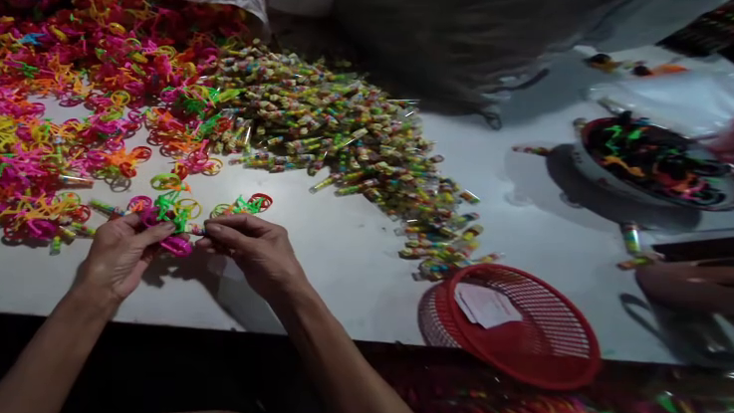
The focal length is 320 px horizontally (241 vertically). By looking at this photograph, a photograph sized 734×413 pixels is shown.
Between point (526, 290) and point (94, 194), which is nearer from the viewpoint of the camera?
point (94, 194)

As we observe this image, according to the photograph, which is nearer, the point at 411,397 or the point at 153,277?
the point at 153,277

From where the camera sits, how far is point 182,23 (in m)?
0.437

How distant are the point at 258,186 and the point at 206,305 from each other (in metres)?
0.208

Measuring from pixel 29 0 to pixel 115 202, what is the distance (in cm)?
51.4

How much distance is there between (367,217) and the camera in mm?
505

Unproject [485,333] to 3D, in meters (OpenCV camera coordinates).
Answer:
(0.104, 0.179, 0.494)

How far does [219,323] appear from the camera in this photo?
1.103 feet

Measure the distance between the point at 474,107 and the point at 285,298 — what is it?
1.931ft

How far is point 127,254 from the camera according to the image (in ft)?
0.748

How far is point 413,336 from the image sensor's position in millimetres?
450

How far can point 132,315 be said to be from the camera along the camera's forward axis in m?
0.288

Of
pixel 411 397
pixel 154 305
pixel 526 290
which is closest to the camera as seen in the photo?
pixel 154 305

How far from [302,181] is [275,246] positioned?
17.9cm

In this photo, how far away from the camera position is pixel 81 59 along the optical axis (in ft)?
1.167

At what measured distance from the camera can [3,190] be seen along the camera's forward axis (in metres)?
0.225

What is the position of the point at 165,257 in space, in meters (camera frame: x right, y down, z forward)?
(-0.208, 0.089, 0.328)

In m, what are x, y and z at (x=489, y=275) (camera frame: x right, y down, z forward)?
(0.122, 0.105, 0.530)

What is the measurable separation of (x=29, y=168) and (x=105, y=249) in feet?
0.618

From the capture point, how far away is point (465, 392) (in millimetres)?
610

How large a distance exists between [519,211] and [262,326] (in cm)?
43.6

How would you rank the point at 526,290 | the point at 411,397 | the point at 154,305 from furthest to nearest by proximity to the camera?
the point at 411,397, the point at 526,290, the point at 154,305
